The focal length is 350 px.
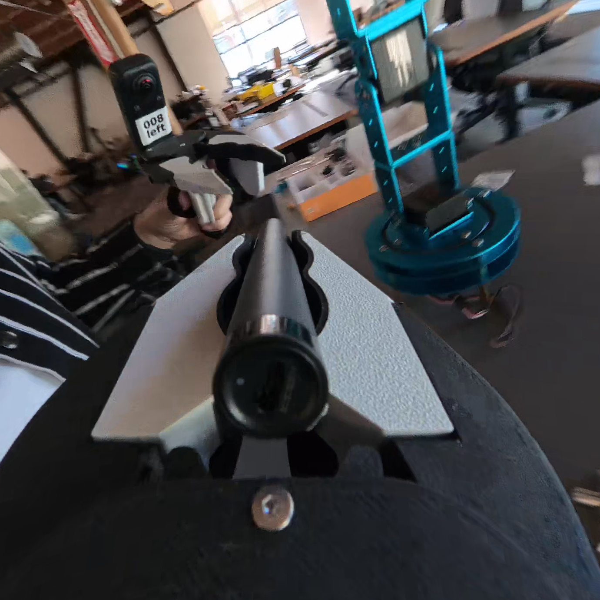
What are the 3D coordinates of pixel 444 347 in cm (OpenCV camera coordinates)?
(3.3, 1.0, 8.5)

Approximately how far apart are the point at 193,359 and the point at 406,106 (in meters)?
1.673

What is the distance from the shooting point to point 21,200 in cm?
305.1

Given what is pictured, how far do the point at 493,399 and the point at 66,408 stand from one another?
84 millimetres

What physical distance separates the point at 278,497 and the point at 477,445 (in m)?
0.037

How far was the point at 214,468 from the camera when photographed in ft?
0.935

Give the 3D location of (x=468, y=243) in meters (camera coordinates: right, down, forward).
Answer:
(0.127, -0.046, 0.273)

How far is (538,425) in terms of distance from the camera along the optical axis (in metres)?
0.239

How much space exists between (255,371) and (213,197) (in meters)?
0.299

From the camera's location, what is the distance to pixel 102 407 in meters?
0.068

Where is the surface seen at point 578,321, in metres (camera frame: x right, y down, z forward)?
(0.204, 0.013, 0.276)

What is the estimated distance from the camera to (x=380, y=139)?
245mm

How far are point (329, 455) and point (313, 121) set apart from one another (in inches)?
93.91

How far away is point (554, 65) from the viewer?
5.283 ft

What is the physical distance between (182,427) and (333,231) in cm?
46.5

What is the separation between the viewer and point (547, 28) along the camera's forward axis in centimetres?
224.3

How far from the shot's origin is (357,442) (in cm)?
7.0

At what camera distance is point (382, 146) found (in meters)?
0.249
